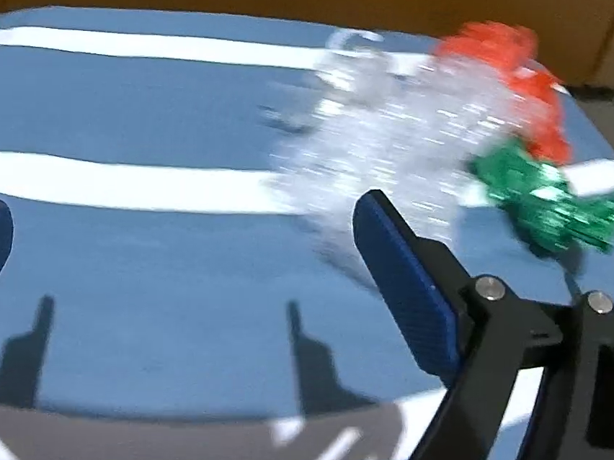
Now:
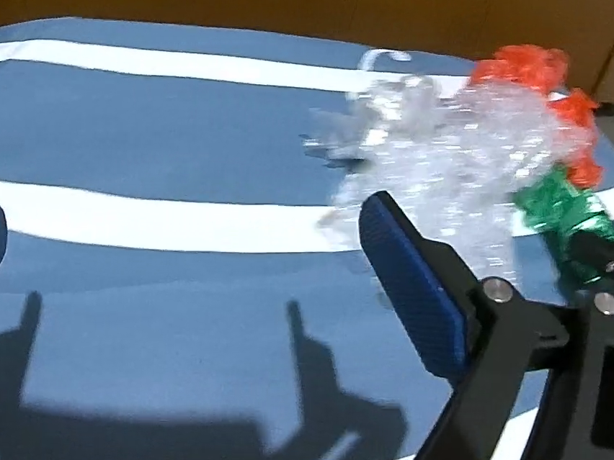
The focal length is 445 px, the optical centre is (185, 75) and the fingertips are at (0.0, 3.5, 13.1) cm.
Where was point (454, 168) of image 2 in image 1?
[400, 135]
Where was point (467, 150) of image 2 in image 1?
[415, 119]
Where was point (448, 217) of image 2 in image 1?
[395, 182]
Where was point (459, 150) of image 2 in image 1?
[407, 119]
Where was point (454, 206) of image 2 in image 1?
[402, 173]
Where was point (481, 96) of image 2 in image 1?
[437, 69]
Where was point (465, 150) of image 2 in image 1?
[413, 119]
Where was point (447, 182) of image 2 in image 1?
[398, 150]
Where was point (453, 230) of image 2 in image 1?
[395, 193]
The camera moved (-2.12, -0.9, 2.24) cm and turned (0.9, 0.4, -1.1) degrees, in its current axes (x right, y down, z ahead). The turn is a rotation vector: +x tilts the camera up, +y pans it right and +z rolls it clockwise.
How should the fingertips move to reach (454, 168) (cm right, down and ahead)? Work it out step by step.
Match in image 1: (400, 135)
Lens distortion: too large to triangulate
Estimated depth ≈ 18.1 cm
Right of the camera ≈ 12.9 cm
Down from the camera ≈ 4.5 cm
From the fingertips = (right, down, depth) − fingertips = (12.9, 4.5, 18.1) − (0.0, 3.5, 13.1) = (12.9, 1.0, 5.0) cm
Between the fingers? no
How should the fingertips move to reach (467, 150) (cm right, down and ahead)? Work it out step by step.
Match in image 1: (415, 119)
Lens distortion: too large to triangulate
Estimated depth ≈ 18.7 cm
Right of the camera ≈ 14.1 cm
Down from the camera ≈ 3.8 cm
From the fingertips = (right, down, depth) − fingertips = (14.1, 3.8, 18.7) − (0.0, 3.5, 13.1) = (14.1, 0.3, 5.6) cm
Between the fingers? no
